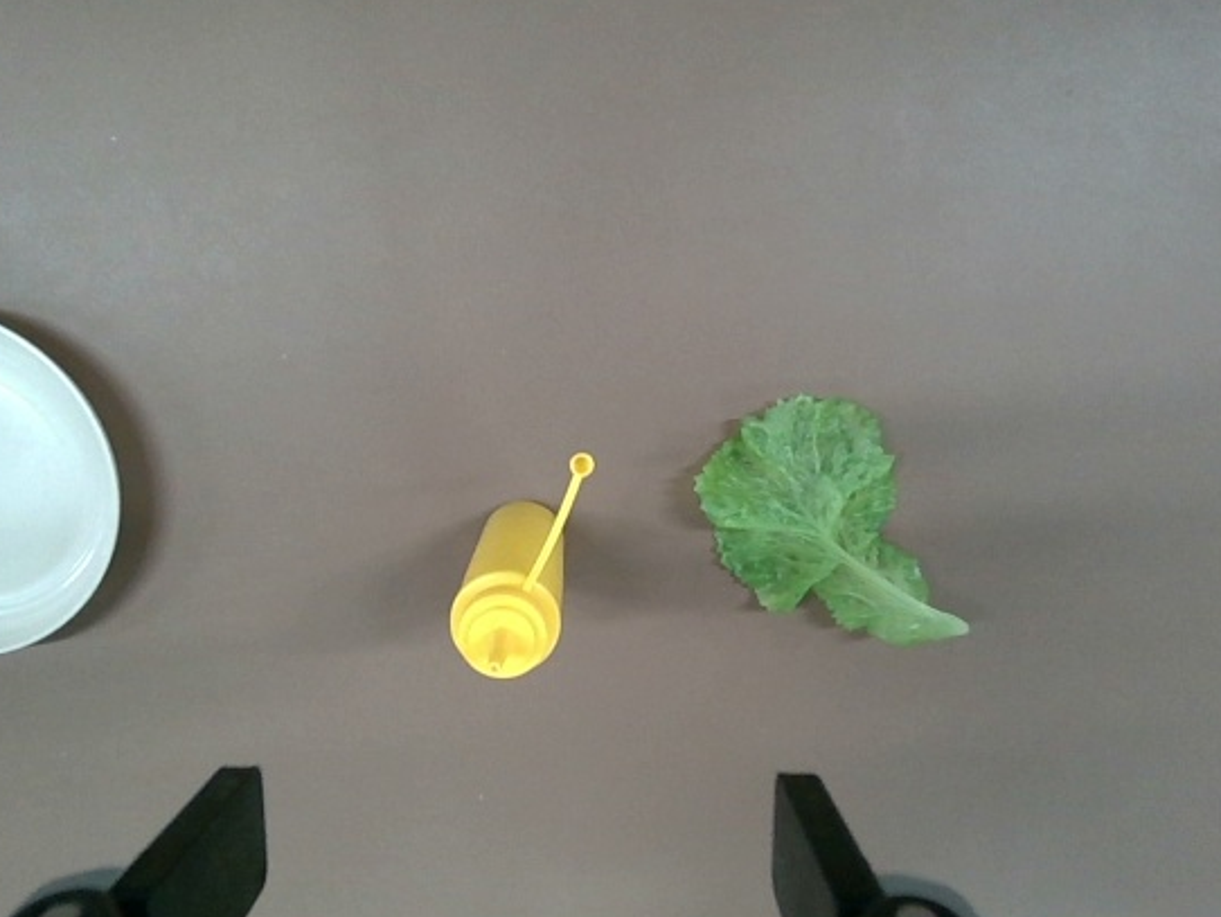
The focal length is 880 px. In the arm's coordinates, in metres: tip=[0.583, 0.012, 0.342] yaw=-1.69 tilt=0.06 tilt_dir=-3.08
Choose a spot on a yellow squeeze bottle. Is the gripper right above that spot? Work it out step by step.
Yellow squeeze bottle: at (507, 591)
Spot straight below the gripper: (553, 476)
Gap right in the image ≈ -0.018 m
Gap up in the image ≈ -0.023 m
Image right, in the arm's axes = (cos(yaw), sin(yaw)) = (cos(-1.69), sin(-1.69)) = (-0.119, -0.993)
Image up, in the arm's axes = (-sin(yaw), cos(yaw)) = (0.993, -0.119)
Move = gap right × image right + gap up × image up = -0.018 × (-0.119, -0.993) + (-0.023) × (0.993, -0.119) = (-0.021, 0.021) m
Target = tip + move = (0.583, 0.012) + (-0.021, 0.021) = (0.562, 0.033) m
Length of the move = √((-0.021)² + 0.021²) = 0.030 m
Lined up (within 0.02 m)? 0.030 ≥ 0.02, so no
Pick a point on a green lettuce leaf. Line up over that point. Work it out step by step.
Green lettuce leaf: at (816, 508)
Spot straight below the gripper: (553, 476)
Gap right in the image ≈ 0.147 m
Gap up in the image ≈ -0.016 m
Image right, in the arm's axes = (cos(yaw), sin(yaw)) = (cos(-1.69), sin(-1.69)) = (-0.119, -0.993)
Image up, in the arm's axes = (-sin(yaw), cos(yaw)) = (0.993, -0.119)
Move = gap right × image right + gap up × image up = 0.147 × (-0.119, -0.993) + (-0.016) × (0.993, -0.119) = (-0.033, -0.144) m
Target = tip + move = (0.583, 0.012) + (-0.033, -0.144) = (0.550, -0.132) m
Length of the move = √((-0.033)² + (-0.144)²) = 0.148 m
Already lined up (within 0.02 m)? 0.148 ≥ 0.02, so no
